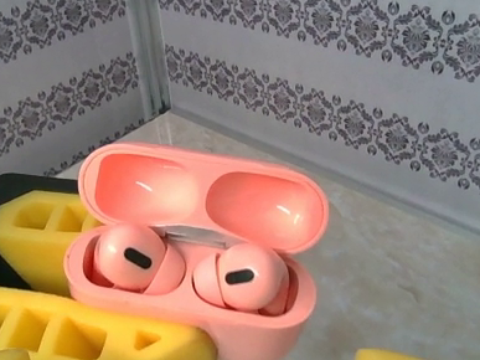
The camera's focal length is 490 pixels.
Tapping the earbud at column 133, row 258 on its left edge sends it which way, away from the centre or toward the centre of the image?
toward the centre
Would someone who claims the earbud at column 133, row 258 lies left of the image centre be mistaken?
no
